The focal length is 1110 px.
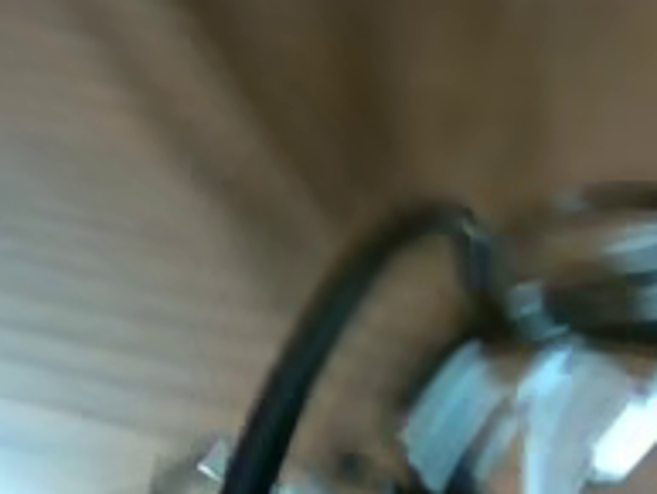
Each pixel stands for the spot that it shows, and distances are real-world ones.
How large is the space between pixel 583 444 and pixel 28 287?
15.0 centimetres

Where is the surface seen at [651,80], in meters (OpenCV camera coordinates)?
(0.078, -0.040, 0.287)

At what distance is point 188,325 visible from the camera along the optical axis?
10.07 inches

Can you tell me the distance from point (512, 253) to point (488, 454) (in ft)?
0.168

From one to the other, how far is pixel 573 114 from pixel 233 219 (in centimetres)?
8.8

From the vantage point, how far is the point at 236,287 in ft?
0.848

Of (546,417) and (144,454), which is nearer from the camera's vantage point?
(144,454)

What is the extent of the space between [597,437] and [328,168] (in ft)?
0.346

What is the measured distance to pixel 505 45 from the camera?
10.65 inches

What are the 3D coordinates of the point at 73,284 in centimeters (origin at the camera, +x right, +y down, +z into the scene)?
(-5.7, 0.8, 24.4)

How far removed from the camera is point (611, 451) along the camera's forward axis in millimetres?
303

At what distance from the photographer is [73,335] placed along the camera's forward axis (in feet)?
0.808

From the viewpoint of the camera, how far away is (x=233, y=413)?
264 mm

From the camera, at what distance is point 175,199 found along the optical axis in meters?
0.249

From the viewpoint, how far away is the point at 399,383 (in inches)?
10.95

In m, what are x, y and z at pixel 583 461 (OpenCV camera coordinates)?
(0.067, 0.057, 0.297)

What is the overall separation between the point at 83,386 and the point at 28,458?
0.070 feet

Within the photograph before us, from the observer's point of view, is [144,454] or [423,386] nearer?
[144,454]

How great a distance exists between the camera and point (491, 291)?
282 mm

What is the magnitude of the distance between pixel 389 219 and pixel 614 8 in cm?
7.3
